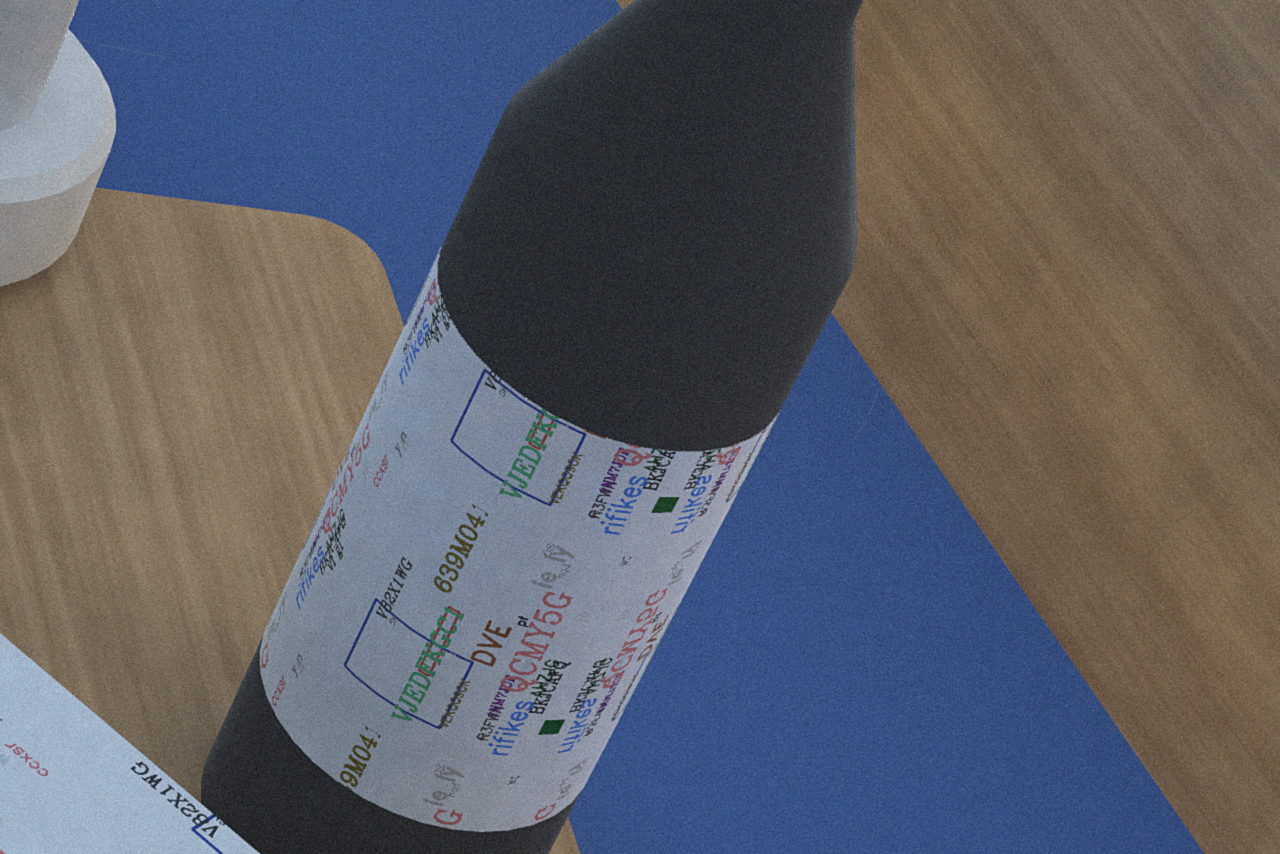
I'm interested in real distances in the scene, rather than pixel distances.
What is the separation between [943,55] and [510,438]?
0.465m

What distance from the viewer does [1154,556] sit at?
141.2 cm

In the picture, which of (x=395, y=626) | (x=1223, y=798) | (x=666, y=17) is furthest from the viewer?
(x=1223, y=798)

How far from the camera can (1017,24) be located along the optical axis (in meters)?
1.448

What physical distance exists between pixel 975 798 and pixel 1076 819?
0.087 feet

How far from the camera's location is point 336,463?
124.0cm

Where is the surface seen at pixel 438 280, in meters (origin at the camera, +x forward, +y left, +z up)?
(1.049, 0.040, 0.029)

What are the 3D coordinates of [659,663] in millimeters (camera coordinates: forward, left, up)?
(1233, -5, -56)

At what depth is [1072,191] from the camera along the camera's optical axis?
143.2 centimetres

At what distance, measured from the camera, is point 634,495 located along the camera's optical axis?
104.2cm

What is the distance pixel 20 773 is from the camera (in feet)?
3.394

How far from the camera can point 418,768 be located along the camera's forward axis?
1.087 meters

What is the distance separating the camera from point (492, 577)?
3.462 ft

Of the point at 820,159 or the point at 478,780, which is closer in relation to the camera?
the point at 820,159

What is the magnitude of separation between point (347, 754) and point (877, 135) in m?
0.457

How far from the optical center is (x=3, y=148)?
1223 millimetres

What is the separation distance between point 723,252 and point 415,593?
0.107m

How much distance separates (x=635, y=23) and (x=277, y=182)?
1.048 ft

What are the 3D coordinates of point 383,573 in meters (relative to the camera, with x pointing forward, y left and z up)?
(1.068, 0.052, -0.030)

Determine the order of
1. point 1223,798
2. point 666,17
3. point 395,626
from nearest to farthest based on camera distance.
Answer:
point 666,17, point 395,626, point 1223,798

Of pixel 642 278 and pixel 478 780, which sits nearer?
pixel 642 278

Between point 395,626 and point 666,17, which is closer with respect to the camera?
point 666,17

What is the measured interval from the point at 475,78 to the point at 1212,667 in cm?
25.0
